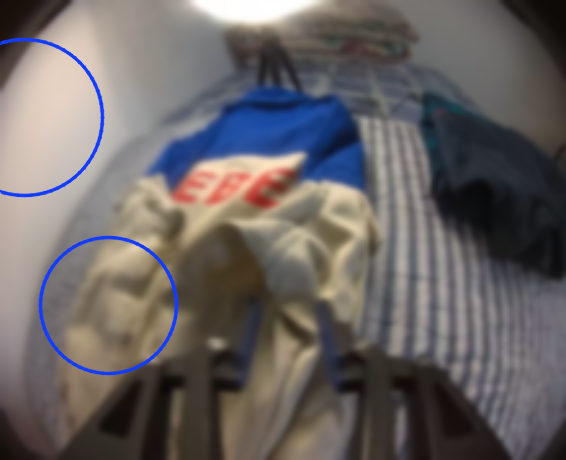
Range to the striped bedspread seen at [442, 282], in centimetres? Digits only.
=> 17.7
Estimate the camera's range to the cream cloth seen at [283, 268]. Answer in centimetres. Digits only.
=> 14.7
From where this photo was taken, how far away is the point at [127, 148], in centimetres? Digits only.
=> 46.0
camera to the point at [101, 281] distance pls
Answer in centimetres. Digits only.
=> 19.0
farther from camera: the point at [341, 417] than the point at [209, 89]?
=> No.
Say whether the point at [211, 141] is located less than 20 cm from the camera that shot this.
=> No.
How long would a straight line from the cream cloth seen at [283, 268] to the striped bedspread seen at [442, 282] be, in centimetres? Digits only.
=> 16.4
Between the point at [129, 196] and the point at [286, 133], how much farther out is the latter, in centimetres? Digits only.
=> 5.2
